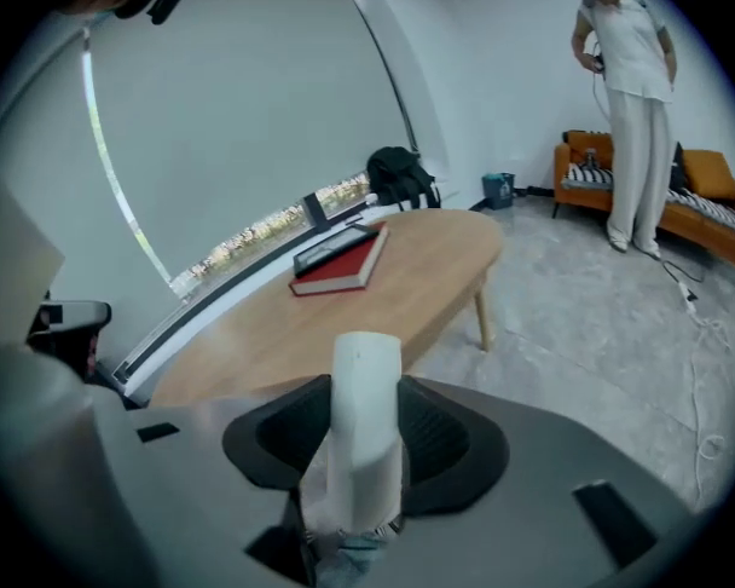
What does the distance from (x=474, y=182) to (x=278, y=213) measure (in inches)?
59.32

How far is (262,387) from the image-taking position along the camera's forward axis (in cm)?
21.3

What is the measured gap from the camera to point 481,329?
0.499 meters

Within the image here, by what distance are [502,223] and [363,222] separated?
1.058m

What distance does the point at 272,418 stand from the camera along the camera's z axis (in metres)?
0.055

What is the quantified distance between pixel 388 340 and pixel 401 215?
0.541 m

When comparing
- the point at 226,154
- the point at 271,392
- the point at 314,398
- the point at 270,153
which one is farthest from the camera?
the point at 270,153

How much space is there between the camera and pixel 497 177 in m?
1.168

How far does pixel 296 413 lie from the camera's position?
0.221 ft

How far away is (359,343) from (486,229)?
14.52 inches

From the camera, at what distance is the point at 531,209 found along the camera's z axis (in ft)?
3.751

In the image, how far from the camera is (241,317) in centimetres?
41.2

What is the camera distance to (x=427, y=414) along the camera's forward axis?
0.070 metres

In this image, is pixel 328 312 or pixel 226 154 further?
pixel 226 154

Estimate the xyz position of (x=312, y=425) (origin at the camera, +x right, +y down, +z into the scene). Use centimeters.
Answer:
(-2.7, 6.5, 7.7)

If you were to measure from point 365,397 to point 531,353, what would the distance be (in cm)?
66.9

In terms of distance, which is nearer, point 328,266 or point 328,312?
point 328,312

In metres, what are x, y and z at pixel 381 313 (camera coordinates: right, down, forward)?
(0.019, 0.027, 0.249)

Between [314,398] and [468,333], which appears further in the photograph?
[468,333]

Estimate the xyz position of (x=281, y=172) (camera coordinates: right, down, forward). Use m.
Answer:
(-0.423, -0.594, 0.748)

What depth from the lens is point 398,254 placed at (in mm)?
362

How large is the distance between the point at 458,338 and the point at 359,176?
1139mm

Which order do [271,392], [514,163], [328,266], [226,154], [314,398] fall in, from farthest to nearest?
[514,163]
[226,154]
[328,266]
[271,392]
[314,398]
